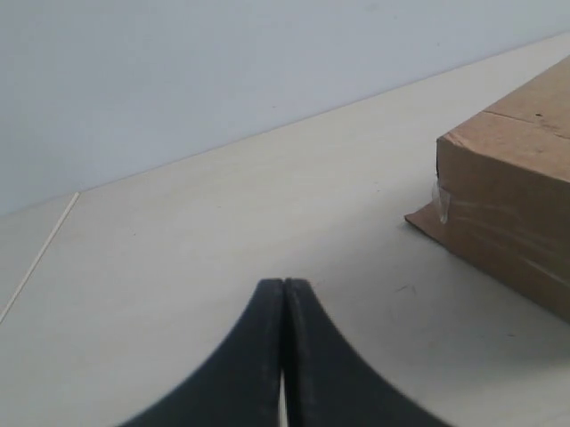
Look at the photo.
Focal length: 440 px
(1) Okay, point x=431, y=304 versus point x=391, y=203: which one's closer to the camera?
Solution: Point x=431, y=304
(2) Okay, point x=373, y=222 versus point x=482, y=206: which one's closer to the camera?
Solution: Point x=482, y=206
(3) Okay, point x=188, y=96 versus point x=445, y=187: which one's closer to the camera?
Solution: Point x=445, y=187
